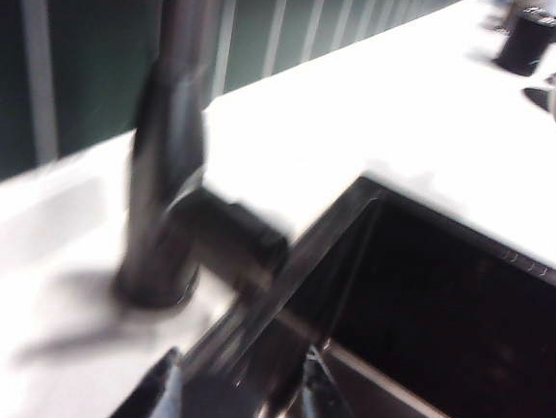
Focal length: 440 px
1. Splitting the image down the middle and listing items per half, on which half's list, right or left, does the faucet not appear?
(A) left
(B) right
(B) right
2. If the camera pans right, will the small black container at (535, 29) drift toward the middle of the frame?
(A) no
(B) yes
(B) yes
